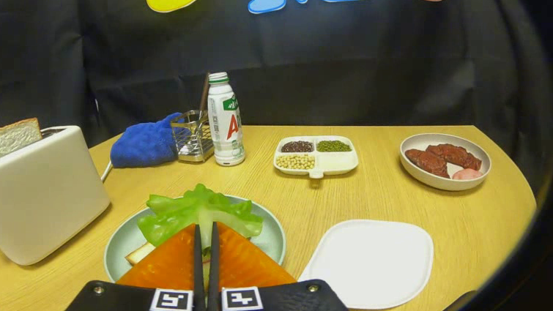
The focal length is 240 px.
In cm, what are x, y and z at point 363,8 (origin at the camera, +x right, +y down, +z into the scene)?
(26.4, -41.4, 48.5)

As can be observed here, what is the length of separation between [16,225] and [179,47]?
29.35 inches

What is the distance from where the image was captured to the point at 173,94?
0.761 metres

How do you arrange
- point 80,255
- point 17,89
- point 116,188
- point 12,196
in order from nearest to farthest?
point 12,196 → point 80,255 → point 116,188 → point 17,89

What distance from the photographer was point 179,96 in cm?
75.8

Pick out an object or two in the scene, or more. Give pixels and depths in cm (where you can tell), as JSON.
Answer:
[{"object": "wire rack", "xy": [194, 137]}, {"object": "white toaster", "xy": [33, 195], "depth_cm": 17.3}, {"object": "white tray", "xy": [370, 261], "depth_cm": 23.6}, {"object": "white bottle", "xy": [226, 121], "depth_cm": 44.2}, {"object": "blue cloth", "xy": [144, 144], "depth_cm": 48.3}, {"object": "pale green plate", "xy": [271, 239], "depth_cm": 27.2}]

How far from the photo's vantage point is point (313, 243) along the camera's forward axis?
0.924 ft

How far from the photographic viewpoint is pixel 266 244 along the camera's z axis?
0.270 metres

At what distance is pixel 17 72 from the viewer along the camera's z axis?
0.478 meters

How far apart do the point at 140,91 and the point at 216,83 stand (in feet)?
1.888

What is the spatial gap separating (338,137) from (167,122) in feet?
1.365

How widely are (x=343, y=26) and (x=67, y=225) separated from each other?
2.466ft

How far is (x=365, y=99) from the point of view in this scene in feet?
2.030

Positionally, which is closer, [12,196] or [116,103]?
[12,196]

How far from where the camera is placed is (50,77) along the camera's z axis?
0.646 metres

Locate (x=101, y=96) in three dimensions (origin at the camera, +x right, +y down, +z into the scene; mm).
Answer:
(-797, -309, 861)

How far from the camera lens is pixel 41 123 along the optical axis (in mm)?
654

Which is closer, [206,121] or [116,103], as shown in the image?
[206,121]
